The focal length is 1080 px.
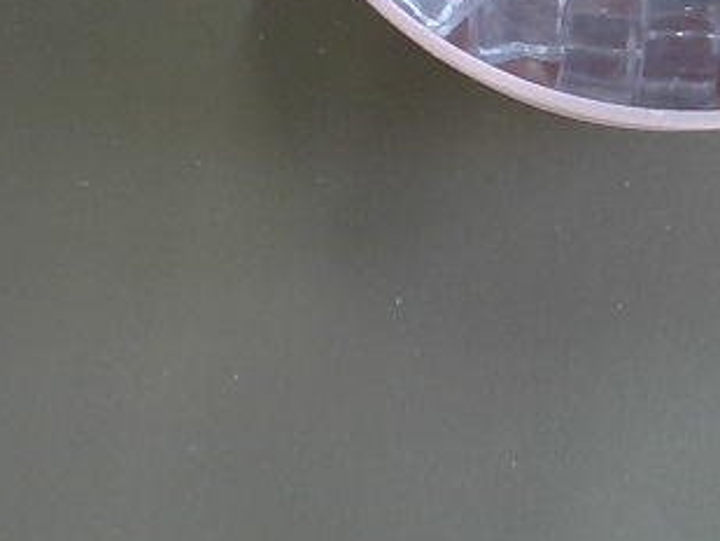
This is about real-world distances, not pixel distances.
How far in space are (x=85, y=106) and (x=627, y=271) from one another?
0.180m

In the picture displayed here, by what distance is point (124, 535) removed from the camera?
0.335m

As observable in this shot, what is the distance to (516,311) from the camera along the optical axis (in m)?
0.324

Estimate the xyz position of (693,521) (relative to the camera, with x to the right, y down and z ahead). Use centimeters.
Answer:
(9.6, 7.2, 31.2)

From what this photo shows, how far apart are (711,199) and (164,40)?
0.179 meters

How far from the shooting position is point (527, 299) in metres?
0.324

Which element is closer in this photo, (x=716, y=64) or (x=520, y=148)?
(x=716, y=64)

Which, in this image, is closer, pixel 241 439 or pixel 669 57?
pixel 669 57

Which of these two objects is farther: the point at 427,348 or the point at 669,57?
the point at 427,348

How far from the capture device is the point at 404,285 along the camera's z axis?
0.330 metres

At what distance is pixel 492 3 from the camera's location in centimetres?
27.8

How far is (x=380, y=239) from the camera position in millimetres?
332

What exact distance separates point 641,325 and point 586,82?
3.15 inches

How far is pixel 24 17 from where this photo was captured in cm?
35.5

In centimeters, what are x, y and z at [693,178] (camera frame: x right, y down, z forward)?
(10.0, -2.8, 32.0)

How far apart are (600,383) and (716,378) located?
0.110 ft

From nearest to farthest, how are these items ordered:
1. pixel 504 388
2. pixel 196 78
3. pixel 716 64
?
1. pixel 716 64
2. pixel 504 388
3. pixel 196 78

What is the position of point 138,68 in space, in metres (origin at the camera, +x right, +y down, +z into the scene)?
(-0.071, -0.065, 0.348)

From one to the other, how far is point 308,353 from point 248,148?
6.7cm

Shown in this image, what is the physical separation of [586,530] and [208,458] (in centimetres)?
11.5

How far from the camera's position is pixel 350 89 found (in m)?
0.337

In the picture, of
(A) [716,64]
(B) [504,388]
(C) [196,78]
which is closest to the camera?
(A) [716,64]

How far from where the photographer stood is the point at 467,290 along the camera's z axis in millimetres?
327
